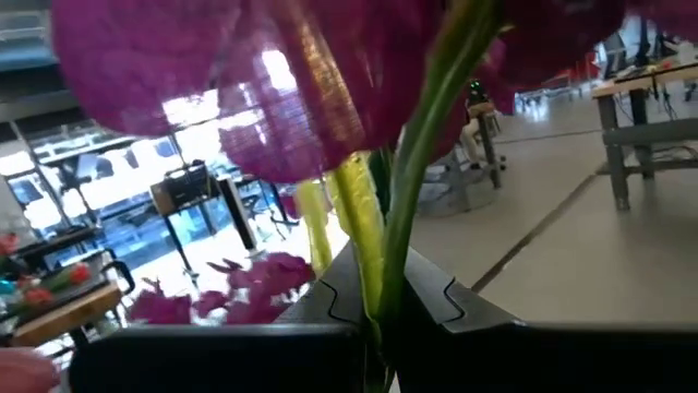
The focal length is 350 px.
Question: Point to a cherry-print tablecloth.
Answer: cherry-print tablecloth not visible

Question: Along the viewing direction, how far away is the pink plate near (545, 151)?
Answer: not in view

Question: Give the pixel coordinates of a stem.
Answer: (420, 164)

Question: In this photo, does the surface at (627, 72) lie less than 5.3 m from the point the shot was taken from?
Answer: yes

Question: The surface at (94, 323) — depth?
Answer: 1.28 m

